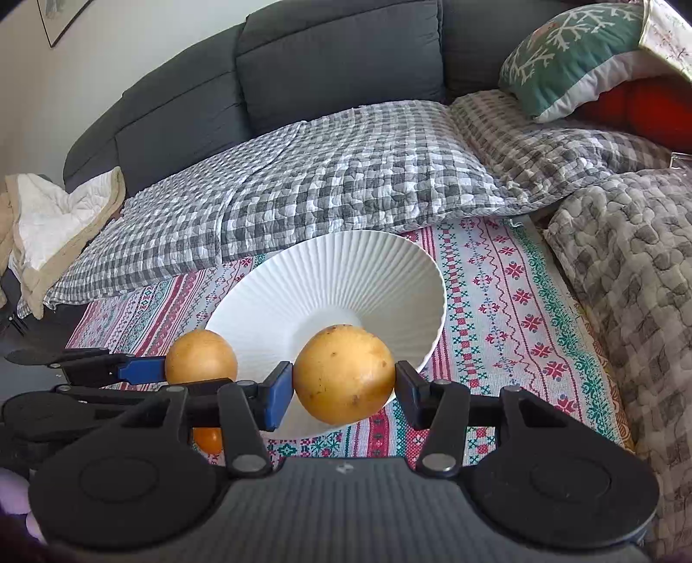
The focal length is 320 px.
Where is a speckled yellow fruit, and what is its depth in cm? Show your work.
Pixel: (344, 366)
Edge pixels: (308, 411), (379, 339)
Span in the image = sqrt((379 - 308)**2 + (411 - 339)**2) = 101 px
True span ~ 4.4 cm
Depth = focal length * true span / span in the image = 320 * 4.4 / 101 = 13.9 cm
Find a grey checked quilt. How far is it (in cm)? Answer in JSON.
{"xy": [395, 166], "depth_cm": 36.7}
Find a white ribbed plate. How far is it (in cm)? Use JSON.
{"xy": [373, 280], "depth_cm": 28.6}
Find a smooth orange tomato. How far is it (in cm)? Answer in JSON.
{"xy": [207, 438], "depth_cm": 21.8}
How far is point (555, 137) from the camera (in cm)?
28.5
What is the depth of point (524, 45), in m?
0.329
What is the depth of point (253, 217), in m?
0.410
